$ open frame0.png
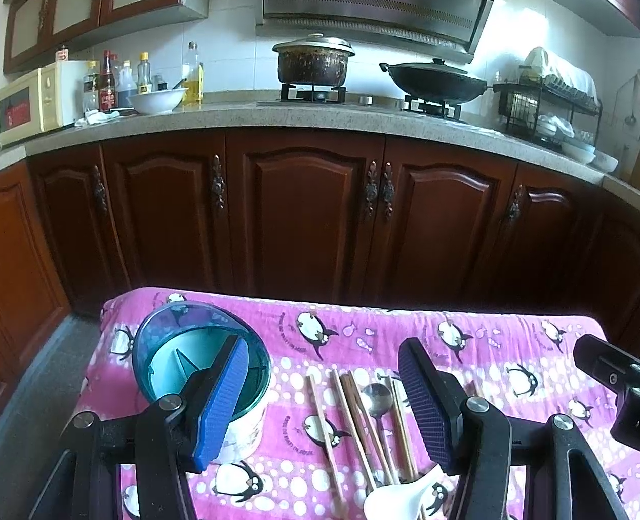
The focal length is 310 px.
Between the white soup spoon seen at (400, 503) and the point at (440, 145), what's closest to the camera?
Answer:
white soup spoon seen at (400, 503)
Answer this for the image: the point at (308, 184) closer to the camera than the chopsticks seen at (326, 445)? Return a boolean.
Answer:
false
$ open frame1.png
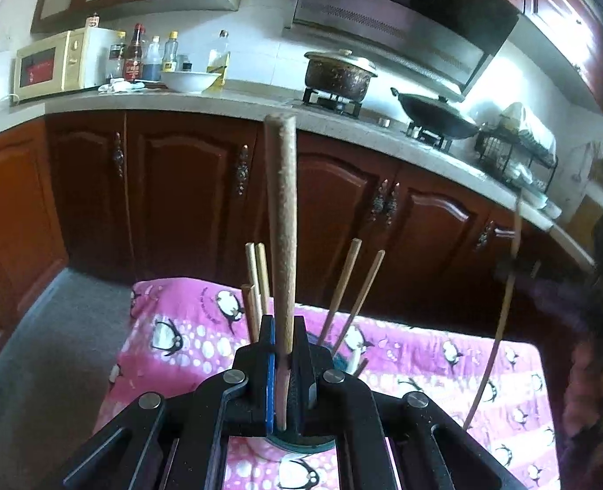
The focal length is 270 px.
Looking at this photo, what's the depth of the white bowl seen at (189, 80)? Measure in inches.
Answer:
23.8
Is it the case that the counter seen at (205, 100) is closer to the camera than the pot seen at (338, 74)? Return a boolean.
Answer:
true
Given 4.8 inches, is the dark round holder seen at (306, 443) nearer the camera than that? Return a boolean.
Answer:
false
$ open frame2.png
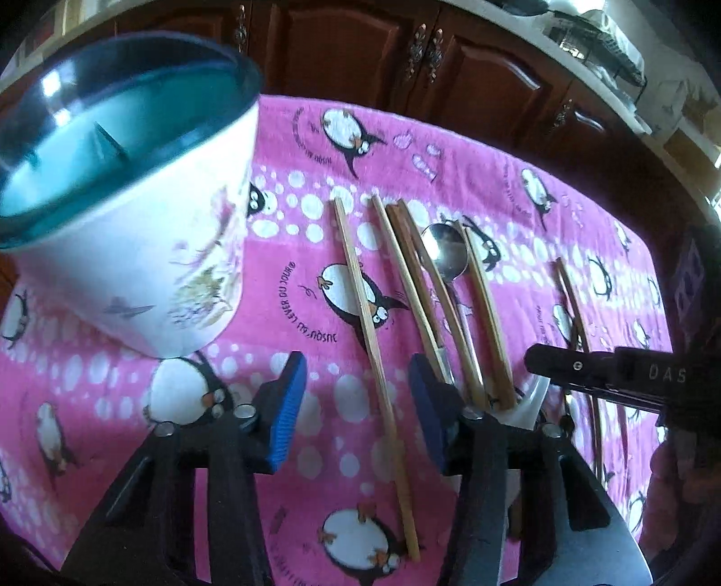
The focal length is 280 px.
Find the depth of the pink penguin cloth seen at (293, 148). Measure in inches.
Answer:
7.6
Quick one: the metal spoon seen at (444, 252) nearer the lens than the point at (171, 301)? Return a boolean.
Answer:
false
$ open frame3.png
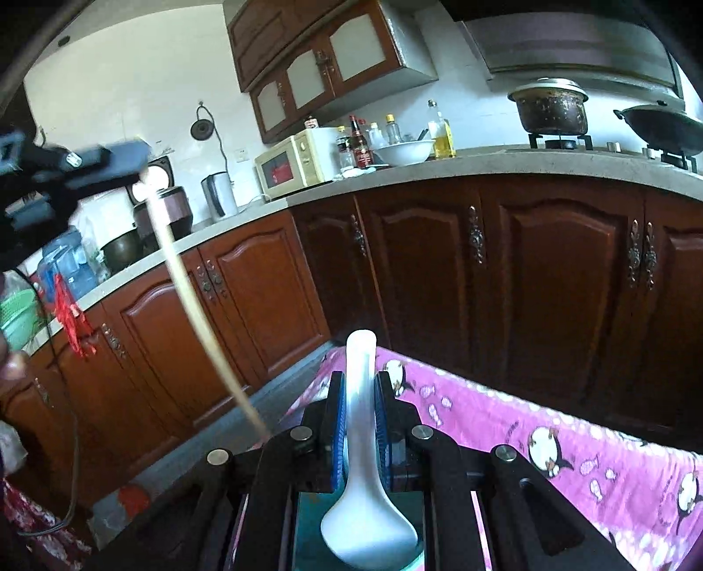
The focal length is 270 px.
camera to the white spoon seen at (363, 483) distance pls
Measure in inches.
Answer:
4.1
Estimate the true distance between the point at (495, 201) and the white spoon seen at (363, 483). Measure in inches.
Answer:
23.7
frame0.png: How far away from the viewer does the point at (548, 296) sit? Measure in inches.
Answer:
37.2
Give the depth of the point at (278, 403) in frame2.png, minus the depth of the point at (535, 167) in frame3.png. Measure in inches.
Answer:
-12.0
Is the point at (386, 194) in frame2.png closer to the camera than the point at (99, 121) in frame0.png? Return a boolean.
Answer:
true
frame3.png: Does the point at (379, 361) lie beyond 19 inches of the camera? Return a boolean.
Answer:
false
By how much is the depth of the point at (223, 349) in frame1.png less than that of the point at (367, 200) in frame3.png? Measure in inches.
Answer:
16.8
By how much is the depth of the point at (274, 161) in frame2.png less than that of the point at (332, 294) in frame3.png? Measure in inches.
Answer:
38.2
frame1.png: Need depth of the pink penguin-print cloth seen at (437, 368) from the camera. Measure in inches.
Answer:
15.2
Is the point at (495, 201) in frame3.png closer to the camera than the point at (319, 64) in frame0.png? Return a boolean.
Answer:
true
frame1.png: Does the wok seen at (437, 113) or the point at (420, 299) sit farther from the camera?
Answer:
point at (420, 299)
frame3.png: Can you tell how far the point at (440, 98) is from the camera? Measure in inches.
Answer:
33.7
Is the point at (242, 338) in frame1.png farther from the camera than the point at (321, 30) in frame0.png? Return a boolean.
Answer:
false
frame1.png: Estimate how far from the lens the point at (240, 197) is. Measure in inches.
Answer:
29.7
